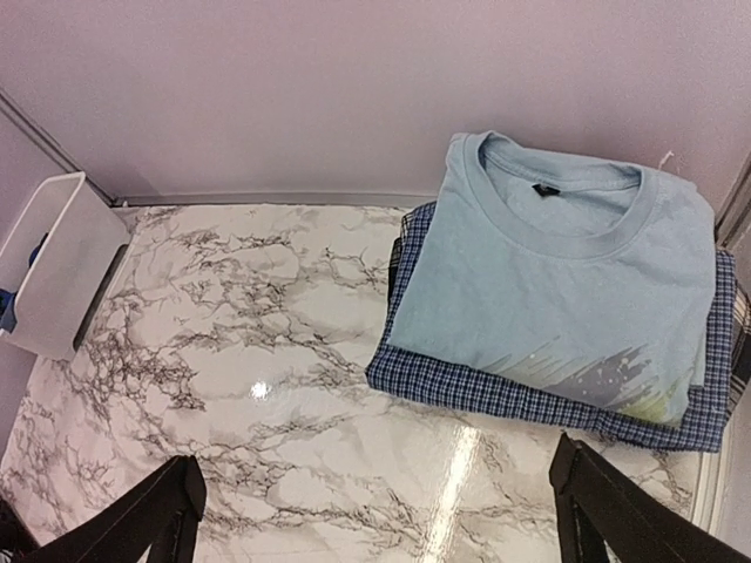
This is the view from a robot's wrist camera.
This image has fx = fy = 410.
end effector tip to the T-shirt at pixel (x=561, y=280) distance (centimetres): 25.3
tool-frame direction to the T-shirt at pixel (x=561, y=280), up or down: down
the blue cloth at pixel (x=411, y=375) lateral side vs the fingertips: right
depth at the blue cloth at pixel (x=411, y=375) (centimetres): 33.4
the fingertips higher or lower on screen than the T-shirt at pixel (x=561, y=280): lower
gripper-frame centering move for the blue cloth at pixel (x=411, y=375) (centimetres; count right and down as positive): 3.8, 13.2
